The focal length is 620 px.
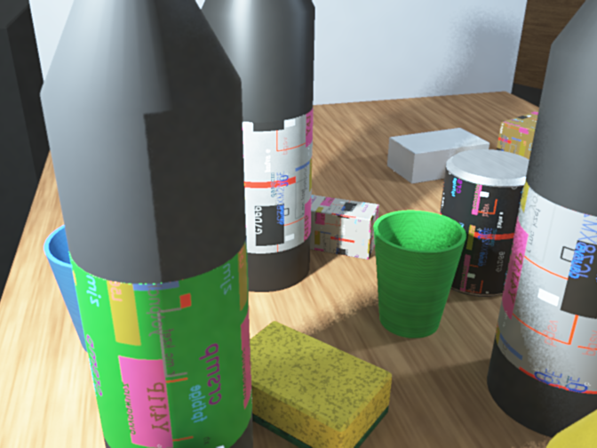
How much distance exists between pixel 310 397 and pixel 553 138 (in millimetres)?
204

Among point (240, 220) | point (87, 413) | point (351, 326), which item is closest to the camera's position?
point (240, 220)

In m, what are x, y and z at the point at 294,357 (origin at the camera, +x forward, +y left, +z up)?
(0.413, 0.003, -0.089)

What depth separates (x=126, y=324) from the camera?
280 mm

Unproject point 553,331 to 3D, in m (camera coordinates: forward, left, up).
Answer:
(0.372, -0.149, -0.063)

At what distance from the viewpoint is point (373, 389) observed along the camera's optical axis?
0.388 meters

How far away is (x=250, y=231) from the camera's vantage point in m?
0.515

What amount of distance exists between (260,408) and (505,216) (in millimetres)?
250

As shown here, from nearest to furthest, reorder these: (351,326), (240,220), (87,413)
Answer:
(240,220), (87,413), (351,326)

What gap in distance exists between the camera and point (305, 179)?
516 millimetres

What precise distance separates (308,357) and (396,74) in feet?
2.468

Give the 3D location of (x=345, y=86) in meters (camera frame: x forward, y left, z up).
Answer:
(1.050, -0.078, 0.232)

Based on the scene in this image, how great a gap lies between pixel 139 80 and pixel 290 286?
1.112 feet

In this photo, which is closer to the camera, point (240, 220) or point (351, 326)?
point (240, 220)

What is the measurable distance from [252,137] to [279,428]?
0.707 feet

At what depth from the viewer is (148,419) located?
1.004ft

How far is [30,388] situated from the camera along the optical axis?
1.406ft

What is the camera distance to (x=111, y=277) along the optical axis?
0.270m

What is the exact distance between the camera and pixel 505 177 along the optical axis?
495 millimetres

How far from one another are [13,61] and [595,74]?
1555 millimetres

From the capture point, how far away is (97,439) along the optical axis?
38.9 centimetres

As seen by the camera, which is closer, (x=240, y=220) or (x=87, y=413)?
(x=240, y=220)
